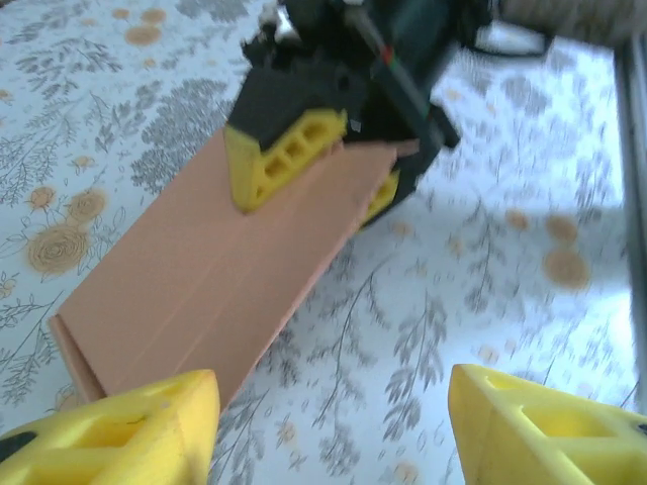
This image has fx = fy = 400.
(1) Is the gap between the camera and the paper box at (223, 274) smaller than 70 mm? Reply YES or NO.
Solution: NO
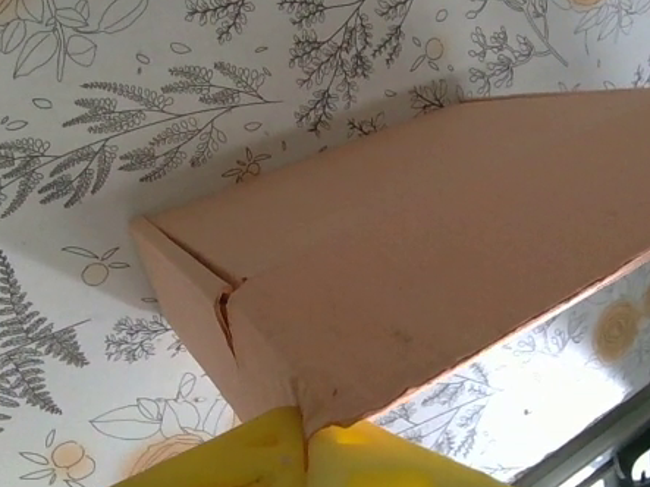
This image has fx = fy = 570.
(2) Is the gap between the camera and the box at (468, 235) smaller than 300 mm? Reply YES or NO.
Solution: YES
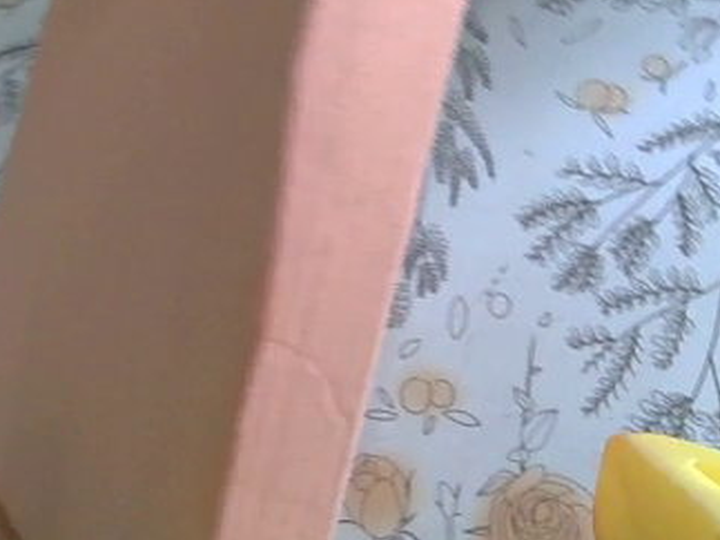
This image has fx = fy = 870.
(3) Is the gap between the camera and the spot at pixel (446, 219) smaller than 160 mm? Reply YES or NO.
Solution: NO
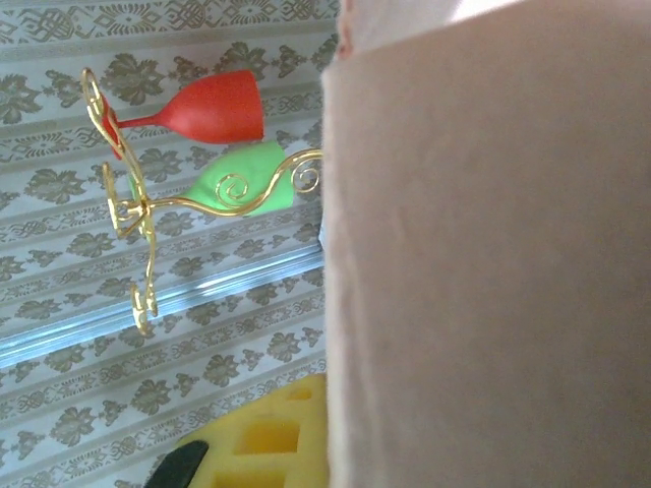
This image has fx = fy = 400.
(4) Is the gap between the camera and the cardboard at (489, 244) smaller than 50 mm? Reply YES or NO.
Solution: NO
